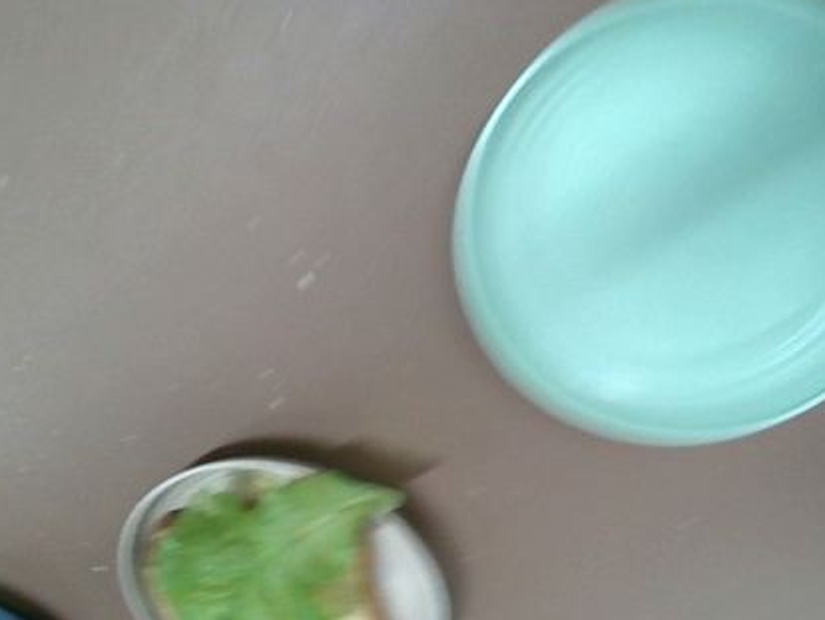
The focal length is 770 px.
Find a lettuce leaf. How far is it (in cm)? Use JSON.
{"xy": [248, 571], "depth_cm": 45.7}
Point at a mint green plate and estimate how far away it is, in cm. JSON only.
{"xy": [712, 196], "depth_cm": 33.6}
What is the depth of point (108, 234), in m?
0.40
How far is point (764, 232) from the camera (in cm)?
34.0
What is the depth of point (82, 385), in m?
0.45
